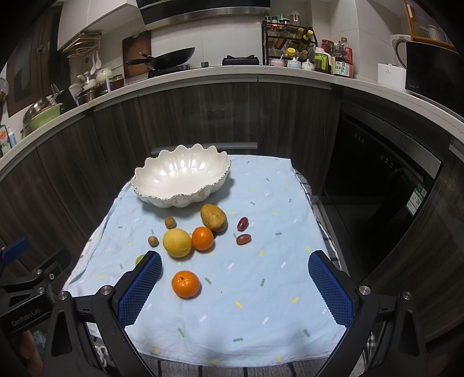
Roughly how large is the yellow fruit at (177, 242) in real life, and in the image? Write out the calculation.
Physical size: about 5.7 cm
Endpoints: (166, 231), (188, 253)
Size in pixels = sqrt((188 - 166)^2 + (253 - 231)^2) = 31 px
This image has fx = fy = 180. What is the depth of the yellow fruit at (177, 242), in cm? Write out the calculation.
Depth = focal length * physical size / size in pixels = 180 * 5.7 / 31 = 33.1 cm
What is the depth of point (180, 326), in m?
0.218
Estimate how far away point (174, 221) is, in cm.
38.6
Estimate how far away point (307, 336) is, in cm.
19.2
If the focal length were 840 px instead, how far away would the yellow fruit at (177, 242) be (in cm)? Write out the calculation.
Depth = focal length * physical size / size in pixels = 840 * 5.7 / 31 = 154.5 cm
